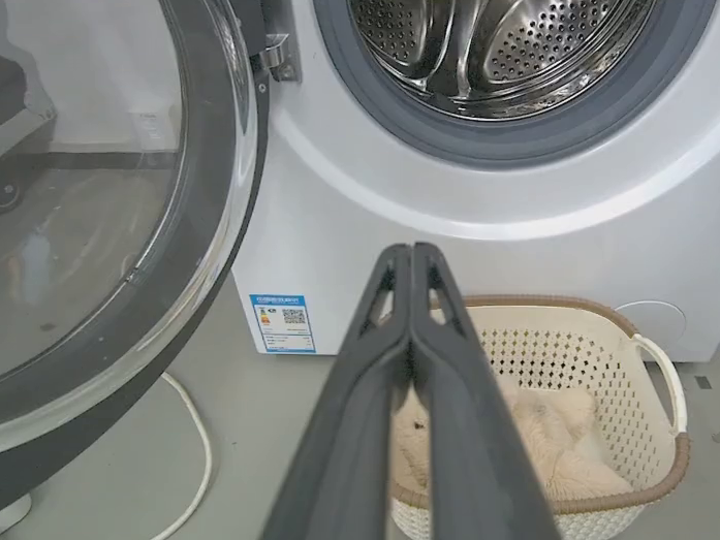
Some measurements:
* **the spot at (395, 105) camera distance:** 0.47m
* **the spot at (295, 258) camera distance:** 0.60m
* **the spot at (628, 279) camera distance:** 0.55m
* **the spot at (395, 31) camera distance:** 0.76m
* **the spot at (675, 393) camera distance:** 0.44m
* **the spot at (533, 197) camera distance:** 0.51m
